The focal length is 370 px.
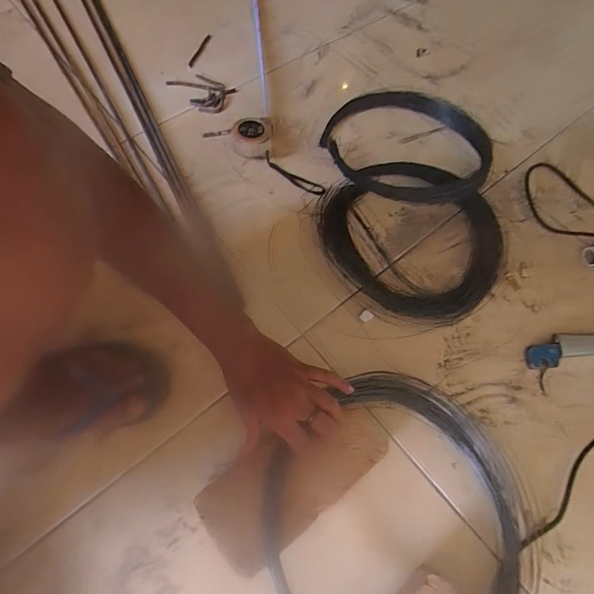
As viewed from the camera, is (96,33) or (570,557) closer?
(570,557)

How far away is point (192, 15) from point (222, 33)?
7.5 centimetres

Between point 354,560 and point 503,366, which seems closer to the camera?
point 354,560

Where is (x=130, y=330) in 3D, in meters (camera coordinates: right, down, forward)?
(-0.226, 0.045, 0.510)

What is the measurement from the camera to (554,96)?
0.695m

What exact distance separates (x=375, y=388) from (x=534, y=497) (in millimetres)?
236

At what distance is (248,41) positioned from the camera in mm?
677

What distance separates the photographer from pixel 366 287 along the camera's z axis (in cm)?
53.5

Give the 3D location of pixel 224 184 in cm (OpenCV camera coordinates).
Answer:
(-11.7, -18.2, 60.4)

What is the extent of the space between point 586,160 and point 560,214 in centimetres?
14.5

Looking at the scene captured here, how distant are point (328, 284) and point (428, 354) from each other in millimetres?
169

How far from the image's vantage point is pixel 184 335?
52.5cm

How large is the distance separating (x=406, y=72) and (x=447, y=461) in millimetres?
666

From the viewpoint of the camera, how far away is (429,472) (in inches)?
18.46

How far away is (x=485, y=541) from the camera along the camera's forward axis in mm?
428

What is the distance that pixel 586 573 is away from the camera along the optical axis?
426 millimetres

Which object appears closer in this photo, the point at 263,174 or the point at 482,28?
the point at 263,174

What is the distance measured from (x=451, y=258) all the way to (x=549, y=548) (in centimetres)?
38.1

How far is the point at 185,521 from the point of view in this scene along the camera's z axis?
1.416 feet

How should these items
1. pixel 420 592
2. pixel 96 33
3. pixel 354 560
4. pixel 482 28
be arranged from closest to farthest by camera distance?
pixel 420 592 < pixel 354 560 < pixel 482 28 < pixel 96 33

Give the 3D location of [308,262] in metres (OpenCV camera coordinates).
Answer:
(0.016, -0.051, 0.542)

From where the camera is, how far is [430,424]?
1.588ft

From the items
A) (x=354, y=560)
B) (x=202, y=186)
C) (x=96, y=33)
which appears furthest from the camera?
(x=96, y=33)
